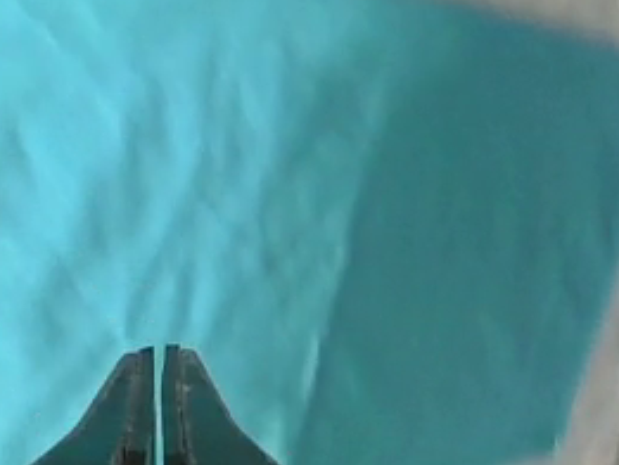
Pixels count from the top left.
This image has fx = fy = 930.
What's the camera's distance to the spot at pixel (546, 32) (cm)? 42.5
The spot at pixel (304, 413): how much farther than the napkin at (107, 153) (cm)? 11.9
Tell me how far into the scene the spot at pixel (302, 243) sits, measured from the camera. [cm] 35.5
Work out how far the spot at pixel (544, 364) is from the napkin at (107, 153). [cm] 34.1
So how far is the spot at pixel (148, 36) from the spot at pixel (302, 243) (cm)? 11.2
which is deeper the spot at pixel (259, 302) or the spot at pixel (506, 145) spot at pixel (506, 145)
